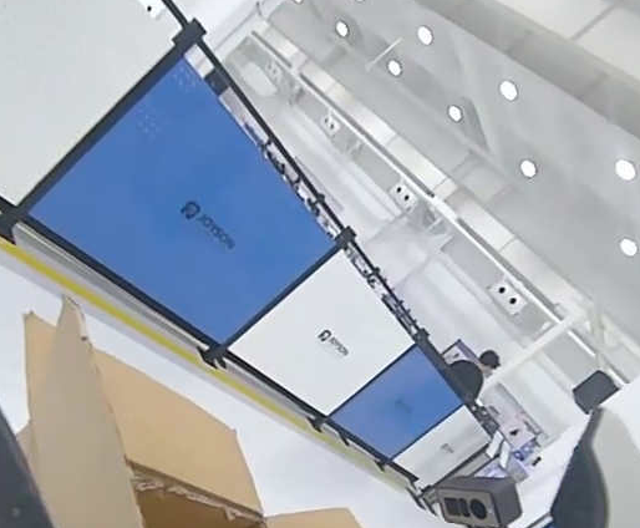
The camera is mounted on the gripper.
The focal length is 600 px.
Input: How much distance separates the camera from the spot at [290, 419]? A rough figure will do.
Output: 4.3 m
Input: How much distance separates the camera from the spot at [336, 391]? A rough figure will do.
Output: 4.6 m
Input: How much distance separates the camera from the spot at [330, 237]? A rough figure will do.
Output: 3.6 m
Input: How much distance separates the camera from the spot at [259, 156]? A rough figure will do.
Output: 3.0 m
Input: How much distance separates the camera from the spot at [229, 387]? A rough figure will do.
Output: 3.7 m
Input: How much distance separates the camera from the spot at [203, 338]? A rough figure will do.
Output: 3.6 m
